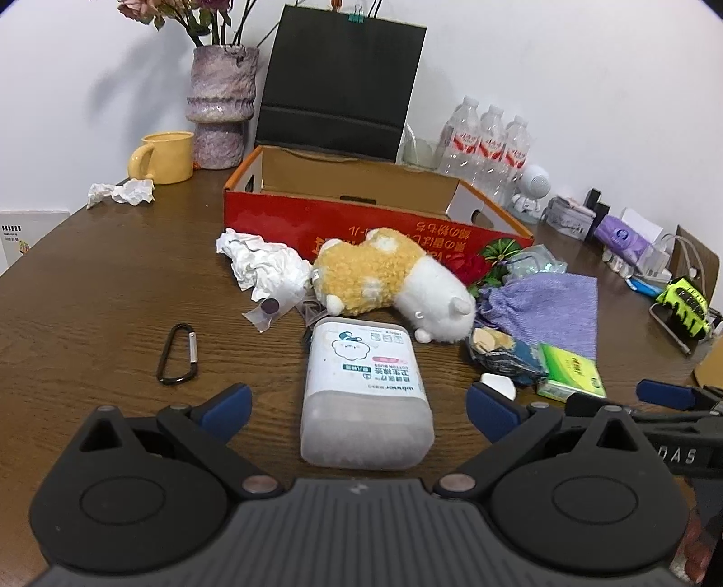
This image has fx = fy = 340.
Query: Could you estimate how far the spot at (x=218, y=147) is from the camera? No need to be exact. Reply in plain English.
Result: Close to 0.53 m.
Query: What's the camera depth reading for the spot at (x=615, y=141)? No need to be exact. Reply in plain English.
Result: Looks like 0.63 m.
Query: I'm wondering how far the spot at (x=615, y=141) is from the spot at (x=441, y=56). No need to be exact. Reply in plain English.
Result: I get 0.53 m.
